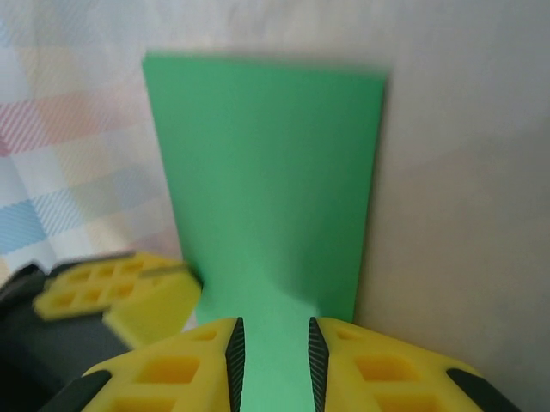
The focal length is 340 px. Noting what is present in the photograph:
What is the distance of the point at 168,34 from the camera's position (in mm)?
104

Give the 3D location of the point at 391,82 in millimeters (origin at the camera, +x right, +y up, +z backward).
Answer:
(22, 22, -60)

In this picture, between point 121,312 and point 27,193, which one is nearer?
point 121,312

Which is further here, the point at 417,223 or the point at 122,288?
the point at 122,288

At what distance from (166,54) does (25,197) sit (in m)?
0.68

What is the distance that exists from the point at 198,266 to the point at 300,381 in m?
0.07

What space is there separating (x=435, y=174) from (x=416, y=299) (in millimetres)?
30

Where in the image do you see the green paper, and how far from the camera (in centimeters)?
(266, 172), 9.5 centimeters

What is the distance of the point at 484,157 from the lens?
54mm

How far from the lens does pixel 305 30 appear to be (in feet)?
0.23

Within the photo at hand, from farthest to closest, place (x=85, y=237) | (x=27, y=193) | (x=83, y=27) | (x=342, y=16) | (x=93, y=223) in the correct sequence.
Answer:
(x=27, y=193) → (x=85, y=237) → (x=93, y=223) → (x=83, y=27) → (x=342, y=16)

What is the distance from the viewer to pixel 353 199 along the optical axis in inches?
2.99

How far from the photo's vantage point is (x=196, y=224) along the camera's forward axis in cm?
14.0

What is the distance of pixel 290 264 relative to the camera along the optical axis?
0.10 m

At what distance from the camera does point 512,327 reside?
0.200ft

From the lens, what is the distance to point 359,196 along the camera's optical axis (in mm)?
74

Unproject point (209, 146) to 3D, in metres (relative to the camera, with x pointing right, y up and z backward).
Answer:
(-0.020, 0.020, -0.111)

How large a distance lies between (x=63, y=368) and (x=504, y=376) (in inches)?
5.74
